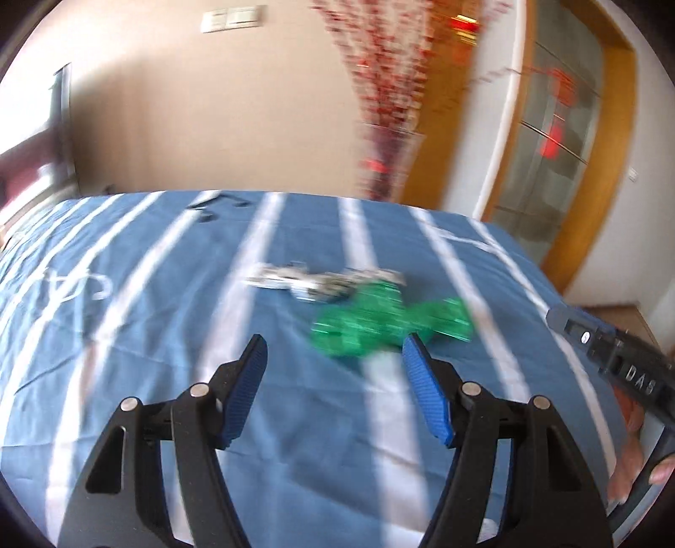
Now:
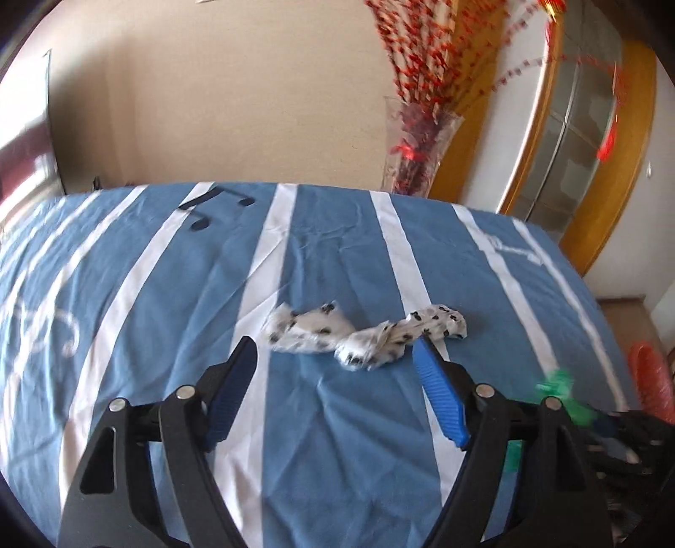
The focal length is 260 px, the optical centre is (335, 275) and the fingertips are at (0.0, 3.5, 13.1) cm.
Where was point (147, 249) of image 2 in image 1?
[167, 235]
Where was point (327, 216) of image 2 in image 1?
[304, 214]
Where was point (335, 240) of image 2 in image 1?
[309, 230]
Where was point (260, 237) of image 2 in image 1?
[253, 228]
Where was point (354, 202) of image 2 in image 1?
[327, 205]
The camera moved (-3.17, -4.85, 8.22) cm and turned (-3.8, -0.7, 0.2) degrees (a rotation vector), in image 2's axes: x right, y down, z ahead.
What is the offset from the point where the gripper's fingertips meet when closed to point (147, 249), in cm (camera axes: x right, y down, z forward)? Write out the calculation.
Same point in image 1: (167, 235)
Lens distortion: too large to triangulate
Depth ≈ 22.2 cm
Right of the camera ≈ -20.1 cm
Down from the camera ≈ -2.8 cm
From the fingertips = (right, down, depth) − fingertips = (-20.1, -2.8, 22.2) − (0.0, 3.5, 13.1) = (-20.1, -6.3, 9.1) cm
Between the fingers? no
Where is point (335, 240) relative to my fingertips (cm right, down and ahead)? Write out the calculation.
Same point in image 1: (309, 230)
Lens distortion: small
With the camera's turn undone = (309, 230) rotated by (3.8, 0.7, -0.2) degrees = (312, 212)
Disparity in y = 212 − 240 = -28 px
Pixels from centre = 212 − 275 = -63 px
Depth = (focal length × move down − pixels from centre × move ahead) ÷ disparity = (260 × (-4.85) − (-63) × 8.22) ÷ (-28) = (-1261 − (-517.86)) ÷ (-28) = -743.14 ÷ (-28) = 26.5 cm
Right of the camera = (x − centre x) × depth ÷ focal length = (335 − 335) × 26.5 ÷ 260 = 0.0 cm
Down from the camera = (y − centre y) × depth ÷ focal length = (240 − 275) × 26.5 ÷ 260 = -3.6 cm
From the fingertips = (right, down, depth) − fingertips = (0.0, -3.6, 26.5) − (0.0, 3.5, 13.1) = (0.0, -7.1, 13.4) cm
Between the fingers? no
